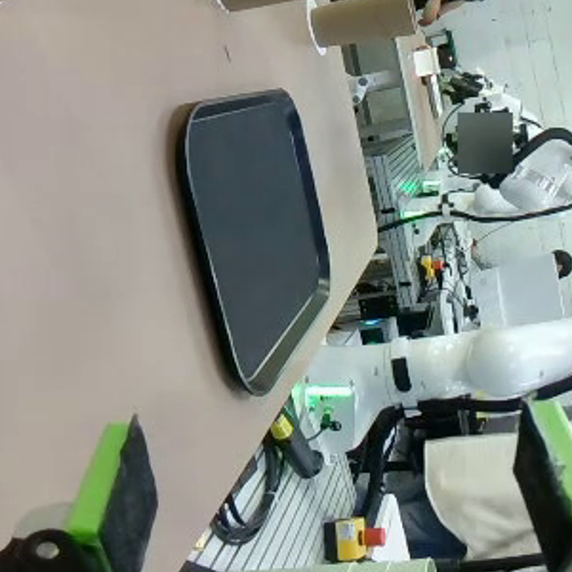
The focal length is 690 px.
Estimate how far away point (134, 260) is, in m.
0.462
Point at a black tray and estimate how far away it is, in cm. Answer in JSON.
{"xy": [246, 172], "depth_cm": 69.7}
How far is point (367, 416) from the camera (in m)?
1.091
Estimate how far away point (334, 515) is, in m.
1.193
